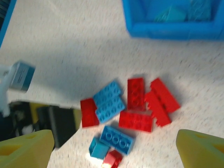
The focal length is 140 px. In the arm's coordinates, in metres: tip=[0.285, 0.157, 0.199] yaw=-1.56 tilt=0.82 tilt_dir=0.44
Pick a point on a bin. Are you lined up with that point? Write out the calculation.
Bin: at (168, 29)
Going straight down, the gripper lands at: (155, 127)
Gap right in the image: about 0.045 m
Gap up in the image: about 0.162 m
Image right, in the arm's axes = (cos(yaw), sin(yaw)) = (cos(-1.56), sin(-1.56)) = (0.011, -1.000)
Image up, in the arm's axes = (-sin(yaw), cos(yaw)) = (1.000, 0.011)
Move = gap right * image right + gap up * image up = 0.045 * (0.011, -1.000) + 0.162 * (1.000, 0.011) = (0.162, -0.043) m
New position = tip + move = (0.285, 0.157) + (0.162, -0.043) = (0.447, 0.114) m
Distance to move = sqrt(0.162^2 + (-0.043)^2) = 0.168 m
Lined up (within 0.02 m)? 0.168 >= 0.02, so no
